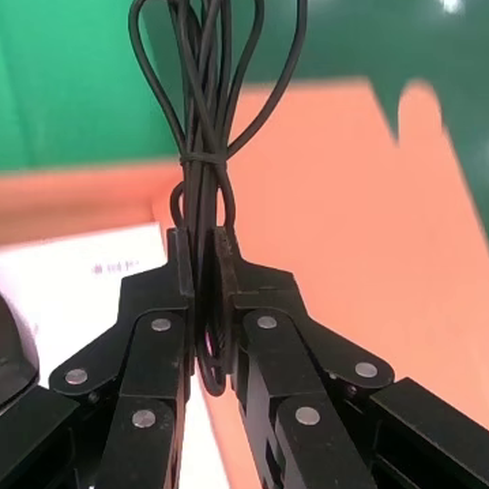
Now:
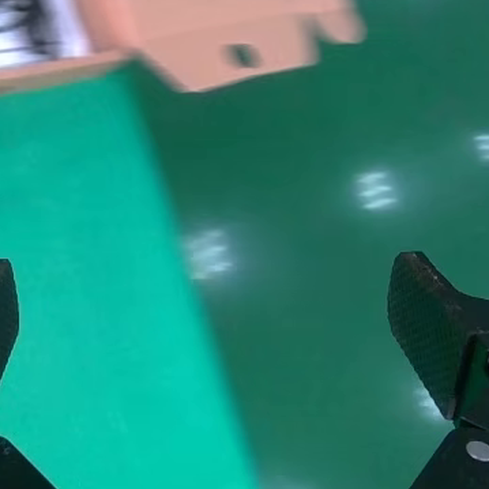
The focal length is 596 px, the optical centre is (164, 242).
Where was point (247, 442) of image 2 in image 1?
out of view
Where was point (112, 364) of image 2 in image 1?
out of view
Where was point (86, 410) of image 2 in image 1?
out of view
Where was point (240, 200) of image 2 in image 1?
out of view
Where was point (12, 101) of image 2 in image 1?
out of view
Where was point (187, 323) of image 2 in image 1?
out of view
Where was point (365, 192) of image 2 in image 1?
out of view
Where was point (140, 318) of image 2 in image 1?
out of view
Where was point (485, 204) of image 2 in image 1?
out of view
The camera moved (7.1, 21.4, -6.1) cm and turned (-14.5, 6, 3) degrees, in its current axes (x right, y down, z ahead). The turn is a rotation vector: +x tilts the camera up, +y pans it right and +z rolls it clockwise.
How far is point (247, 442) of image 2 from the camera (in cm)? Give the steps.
In image 1: out of view, so can't triangulate
Depth ≈ 49.3 cm
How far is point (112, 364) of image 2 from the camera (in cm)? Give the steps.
In image 1: out of view, so can't triangulate
Depth ≈ 43.2 cm
